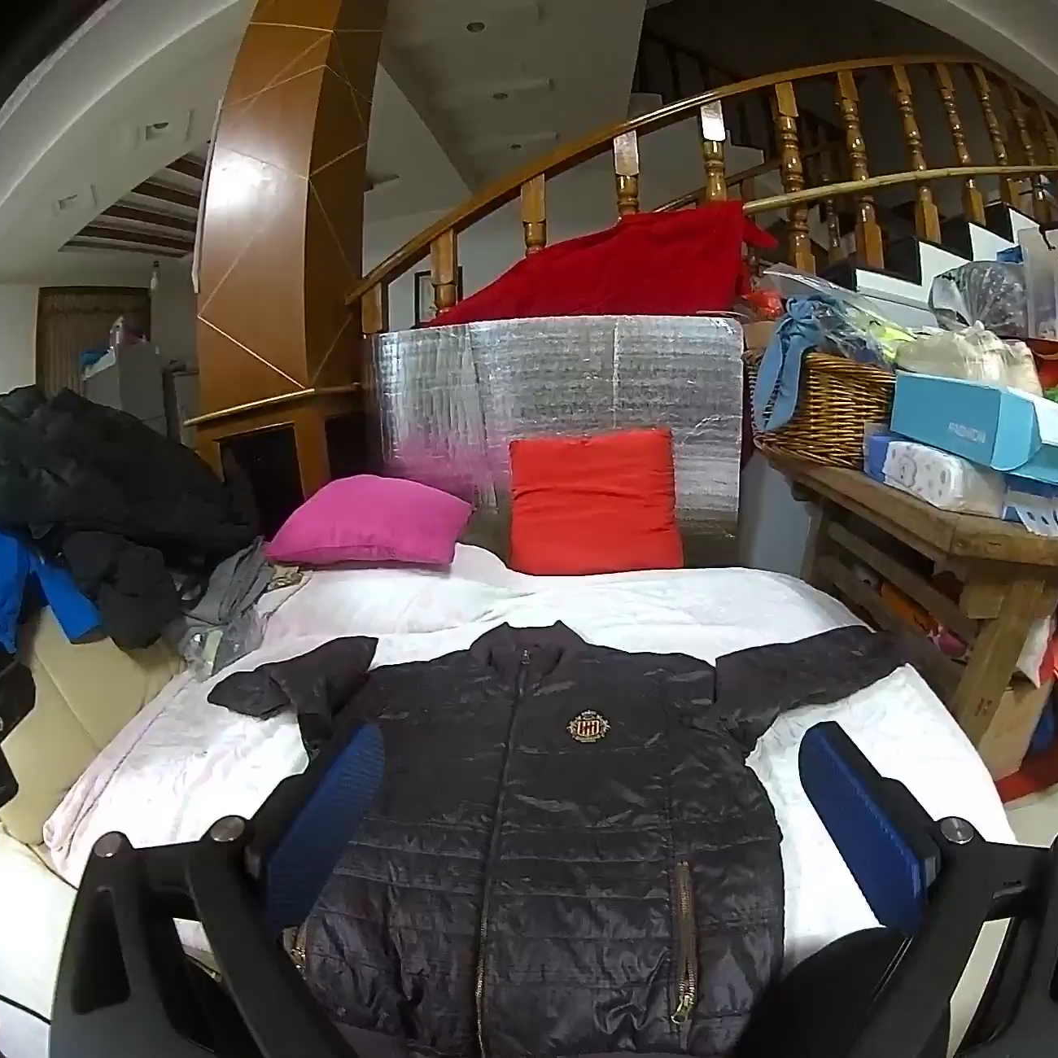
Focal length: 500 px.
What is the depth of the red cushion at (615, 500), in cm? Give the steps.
Real size ≈ 38.5 cm
Edge pixels: (511, 508), (674, 497)
Size in pixels = √((674 − 511)² + (508 − 497)²) = 163 px
Distance = focal length × real size ÷ size in pixels = 500 × 38.5 ÷ 163 = 118.1 cm
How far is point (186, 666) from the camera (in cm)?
68.1
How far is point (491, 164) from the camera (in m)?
3.135
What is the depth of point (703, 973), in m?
0.271
